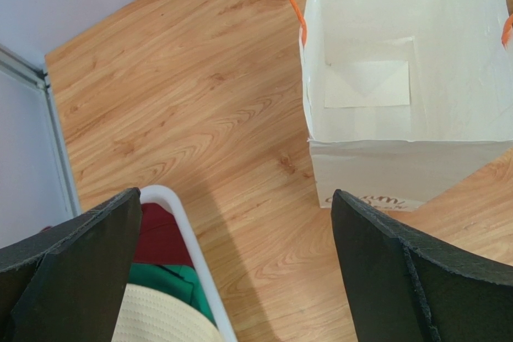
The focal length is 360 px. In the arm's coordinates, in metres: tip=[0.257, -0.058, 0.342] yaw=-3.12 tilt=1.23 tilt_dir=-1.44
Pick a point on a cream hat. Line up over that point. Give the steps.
Cream hat: at (162, 325)
Where the gripper would land: (314, 254)
Error right in the image ~ -0.133 m
Error up in the image ~ -0.073 m
Image right, in the arm's axes = (cos(yaw), sin(yaw)) = (cos(-3.12), sin(-3.12)) = (-1.000, -0.022)
Image up, in the arm's axes = (-sin(yaw), cos(yaw)) = (0.022, -1.000)
Move = error right * image right + error up * image up = -0.133 * (-1.000, -0.022) + (-0.073) * (0.022, -1.000) = (0.131, 0.076) m
Goal = tip + move = (0.257, -0.058) + (0.131, 0.076) = (0.388, 0.018) m
Length of the move = sqrt(0.131**2 + 0.076**2) = 0.151 m
Lined up already (within 0.02 m)? 0.151 >= 0.02, so no
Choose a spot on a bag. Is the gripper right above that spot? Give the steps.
Bag: at (397, 145)
Where the gripper would land: (314, 254)
Error right in the image ~ 0.075 m
Error up in the image ~ 0.041 m
Image right, in the arm's axes = (cos(yaw), sin(yaw)) = (cos(-3.12), sin(-3.12)) = (-1.000, -0.022)
Image up, in the arm's axes = (-sin(yaw), cos(yaw)) = (0.022, -1.000)
Move = error right * image right + error up * image up = 0.075 * (-1.000, -0.022) + 0.041 * (0.022, -1.000) = (-0.074, -0.043) m
Goal = tip + move = (0.257, -0.058) + (-0.074, -0.043) = (0.183, -0.101) m
Length of the move = sqrt((-0.074)**2 + (-0.043)**2) = 0.086 m
Lined up (within 0.02 m)? 0.086 >= 0.02, so no
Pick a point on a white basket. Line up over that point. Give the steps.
White basket: at (157, 194)
Where the gripper would land: (314, 254)
Error right in the image ~ -0.166 m
Error up in the image ~ 0.063 m
Image right, in the arm's axes = (cos(yaw), sin(yaw)) = (cos(-3.12), sin(-3.12)) = (-1.000, -0.022)
Image up, in the arm's axes = (-sin(yaw), cos(yaw)) = (0.022, -1.000)
Move = error right * image right + error up * image up = -0.166 * (-1.000, -0.022) + 0.063 * (0.022, -1.000) = (0.167, -0.059) m
Goal = tip + move = (0.257, -0.058) + (0.167, -0.059) = (0.424, -0.117) m
Length of the move = sqrt(0.167**2 + (-0.059)**2) = 0.177 m
Lined up already (within 0.02 m)? 0.177 >= 0.02, so no
